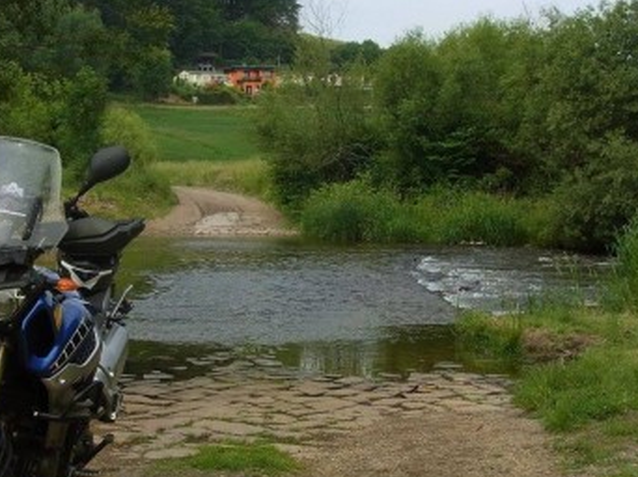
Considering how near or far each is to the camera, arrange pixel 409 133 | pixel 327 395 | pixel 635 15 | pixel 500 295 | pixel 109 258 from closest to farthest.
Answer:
pixel 109 258 < pixel 327 395 < pixel 500 295 < pixel 635 15 < pixel 409 133

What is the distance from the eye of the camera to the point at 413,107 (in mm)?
38750

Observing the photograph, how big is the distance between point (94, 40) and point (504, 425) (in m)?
6.43

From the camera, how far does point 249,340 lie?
503 inches

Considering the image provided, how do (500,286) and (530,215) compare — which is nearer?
(500,286)

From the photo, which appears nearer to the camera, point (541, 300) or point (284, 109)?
point (541, 300)

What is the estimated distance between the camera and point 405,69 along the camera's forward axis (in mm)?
39876

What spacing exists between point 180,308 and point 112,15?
4.40 m

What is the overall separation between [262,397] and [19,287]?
511 cm

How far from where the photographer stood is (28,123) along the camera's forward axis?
111 feet

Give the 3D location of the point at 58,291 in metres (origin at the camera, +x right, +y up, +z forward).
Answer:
(-0.97, -0.20, 4.49)

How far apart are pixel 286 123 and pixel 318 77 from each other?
2.04 metres

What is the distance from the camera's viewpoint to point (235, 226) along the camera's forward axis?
40587 millimetres

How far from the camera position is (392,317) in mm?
15138

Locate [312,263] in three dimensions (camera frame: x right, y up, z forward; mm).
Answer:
(-133, -511, 24569)

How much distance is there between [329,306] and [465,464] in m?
9.70

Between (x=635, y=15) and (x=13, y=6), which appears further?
(x=635, y=15)

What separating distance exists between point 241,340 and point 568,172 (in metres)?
18.7

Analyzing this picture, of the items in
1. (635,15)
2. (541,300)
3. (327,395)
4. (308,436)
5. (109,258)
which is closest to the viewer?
(109,258)

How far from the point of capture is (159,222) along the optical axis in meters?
41.3

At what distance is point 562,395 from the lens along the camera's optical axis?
26.8ft

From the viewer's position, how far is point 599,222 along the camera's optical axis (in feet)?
91.0

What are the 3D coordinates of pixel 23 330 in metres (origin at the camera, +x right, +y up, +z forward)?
(-1.05, -0.33, 4.31)
